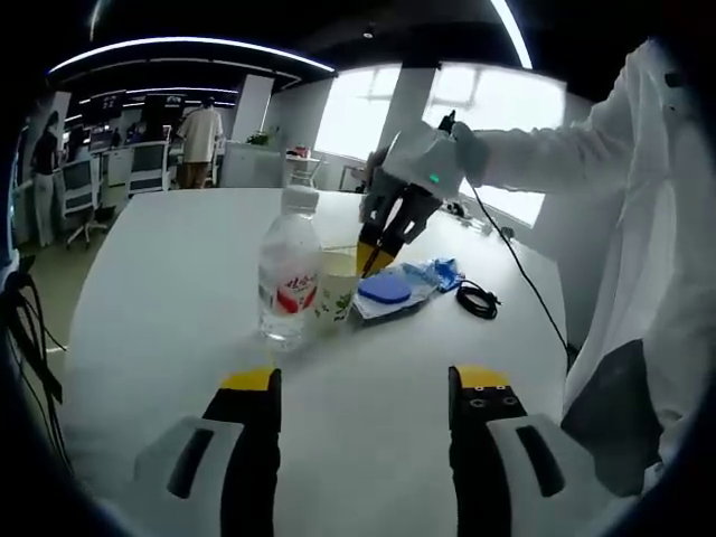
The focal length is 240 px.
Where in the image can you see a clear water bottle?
(289,280)

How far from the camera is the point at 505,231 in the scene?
1.533 metres

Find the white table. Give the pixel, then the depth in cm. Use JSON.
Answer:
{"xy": [168, 257], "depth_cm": 31.7}

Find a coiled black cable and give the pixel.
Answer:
(477, 300)

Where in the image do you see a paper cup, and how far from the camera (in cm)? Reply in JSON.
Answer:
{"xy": [333, 286], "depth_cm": 26.2}

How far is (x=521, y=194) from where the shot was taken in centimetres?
200.0

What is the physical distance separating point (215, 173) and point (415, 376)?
2989 mm

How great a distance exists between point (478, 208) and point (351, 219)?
210.5cm

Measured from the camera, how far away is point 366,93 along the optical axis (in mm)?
3239

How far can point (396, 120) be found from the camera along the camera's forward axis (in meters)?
2.860

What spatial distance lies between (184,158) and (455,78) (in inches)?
133.88

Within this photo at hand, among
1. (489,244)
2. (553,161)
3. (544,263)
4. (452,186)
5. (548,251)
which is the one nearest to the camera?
(452,186)

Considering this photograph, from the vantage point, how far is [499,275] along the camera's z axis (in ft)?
2.295

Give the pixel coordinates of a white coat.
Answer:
(638,280)

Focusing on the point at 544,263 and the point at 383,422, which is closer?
the point at 383,422

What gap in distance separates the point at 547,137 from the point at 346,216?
26.65 inches

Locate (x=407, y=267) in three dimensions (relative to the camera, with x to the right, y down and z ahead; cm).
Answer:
(9.0, 0.3, 49.3)

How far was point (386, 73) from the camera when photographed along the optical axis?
288.9cm

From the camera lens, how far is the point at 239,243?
0.439 meters

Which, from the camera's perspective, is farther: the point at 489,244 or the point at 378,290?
the point at 489,244

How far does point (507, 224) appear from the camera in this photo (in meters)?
2.145

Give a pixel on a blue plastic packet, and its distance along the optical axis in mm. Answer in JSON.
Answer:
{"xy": [397, 289], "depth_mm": 416}

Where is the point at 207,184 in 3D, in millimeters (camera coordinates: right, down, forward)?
(-1845, -964, 2193)
